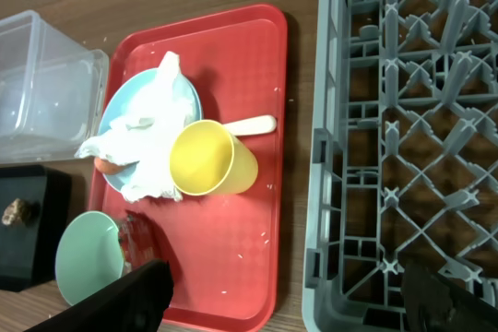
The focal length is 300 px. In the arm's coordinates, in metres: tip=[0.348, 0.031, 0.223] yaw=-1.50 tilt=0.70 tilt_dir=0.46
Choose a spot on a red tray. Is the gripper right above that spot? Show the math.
Red tray: at (251, 241)
Going straight down, the gripper lands at: (353, 243)
Offset right in the picture ≈ -0.118 m
Offset up in the picture ≈ 0.000 m
Picture right, in the arm's axes = (cos(yaw), sin(yaw)) = (cos(-1.50), sin(-1.50)) = (0.071, -0.997)
Picture up, in the arm's axes = (-sin(yaw), cos(yaw)) = (0.997, 0.071)
Move = offset right * picture right + offset up * picture up = -0.118 * (0.071, -0.997) + 0.000 * (0.997, 0.071) = (-0.008, 0.118) m
Target = tip + move = (0.348, 0.031) + (-0.008, 0.118) = (0.340, 0.149) m
Distance to move = sqrt((-0.008)^2 + 0.118^2) = 0.118 m
Lined up (within 0.02 m)? 0.118 >= 0.02, so no
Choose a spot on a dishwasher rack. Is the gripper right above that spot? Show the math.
Dishwasher rack: at (435, 138)
Going straight down, the gripper lands at: (353, 243)
Offset right in the picture ≈ 0.083 m
Offset up in the picture ≈ 0.100 m
Picture right, in the arm's axes = (cos(yaw), sin(yaw)) = (cos(-1.50), sin(-1.50)) = (0.071, -0.997)
Picture up, in the arm's axes = (-sin(yaw), cos(yaw)) = (0.997, 0.071)
Move = offset right * picture right + offset up * picture up = 0.083 * (0.071, -0.997) + 0.100 * (0.997, 0.071) = (0.106, -0.076) m
Target = tip + move = (0.348, 0.031) + (0.106, -0.076) = (0.454, -0.045) m
Distance to move = sqrt(0.106^2 + (-0.076)^2) = 0.130 m
Lined up (within 0.02 m)? 0.130 >= 0.02, so no
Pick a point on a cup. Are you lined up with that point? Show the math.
Cup: at (209, 161)
Going straight down, the gripper lands at: (353, 243)
Offset right in the picture ≈ -0.158 m
Offset up in the picture ≈ 0.090 m
Picture right, in the arm's axes = (cos(yaw), sin(yaw)) = (cos(-1.50), sin(-1.50)) = (0.071, -0.997)
Picture up, in the arm's axes = (-sin(yaw), cos(yaw)) = (0.997, 0.071)
Move = offset right * picture right + offset up * picture up = -0.158 * (0.071, -0.997) + 0.090 * (0.997, 0.071) = (0.079, 0.164) m
Target = tip + move = (0.348, 0.031) + (0.079, 0.164) = (0.427, 0.195) m
Distance to move = sqrt(0.079^2 + 0.164^2) = 0.182 m
Lined up (within 0.02 m)? 0.182 >= 0.02, so no
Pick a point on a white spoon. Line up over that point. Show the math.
White spoon: at (255, 124)
Going straight down, the gripper lands at: (353, 243)
Offset right in the picture ≈ -0.109 m
Offset up in the picture ≈ 0.137 m
Picture right, in the arm's axes = (cos(yaw), sin(yaw)) = (cos(-1.50), sin(-1.50)) = (0.071, -0.997)
Picture up, in the arm's axes = (-sin(yaw), cos(yaw)) = (0.997, 0.071)
Move = offset right * picture right + offset up * picture up = -0.109 * (0.071, -0.997) + 0.137 * (0.997, 0.071) = (0.129, 0.118) m
Target = tip + move = (0.348, 0.031) + (0.129, 0.118) = (0.477, 0.149) m
Distance to move = sqrt(0.129^2 + 0.118^2) = 0.175 m
Lined up before moving (within 0.02 m)? 0.175 >= 0.02, so no
